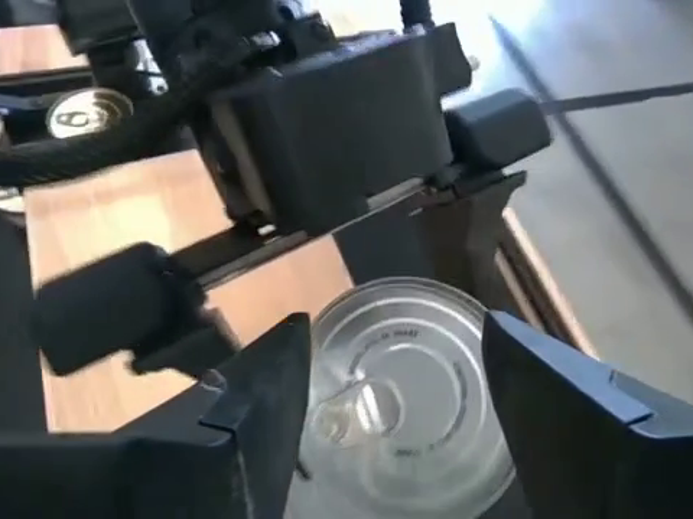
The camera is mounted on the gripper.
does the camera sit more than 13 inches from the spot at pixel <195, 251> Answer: No
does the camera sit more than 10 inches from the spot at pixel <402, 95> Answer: No
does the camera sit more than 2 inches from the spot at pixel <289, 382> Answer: Yes
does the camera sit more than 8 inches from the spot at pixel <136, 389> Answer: Yes
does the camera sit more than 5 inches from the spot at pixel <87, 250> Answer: Yes
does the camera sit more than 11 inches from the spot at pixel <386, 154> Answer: No
